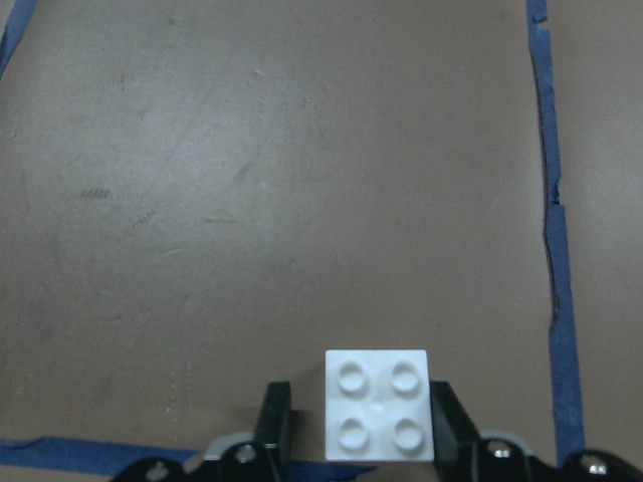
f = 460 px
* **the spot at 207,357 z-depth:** 6.5 inches
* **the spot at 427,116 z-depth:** 7.9 inches
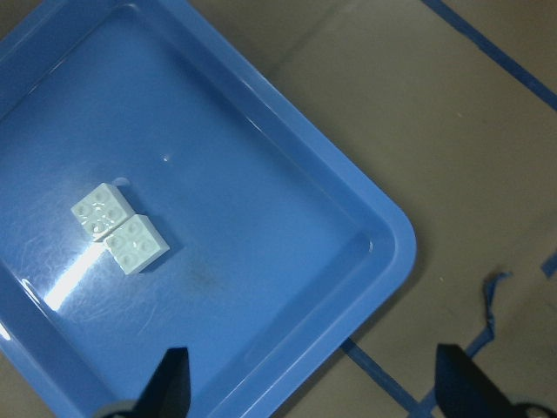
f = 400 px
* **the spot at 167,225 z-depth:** 12.2 inches
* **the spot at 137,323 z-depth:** 12.0 inches
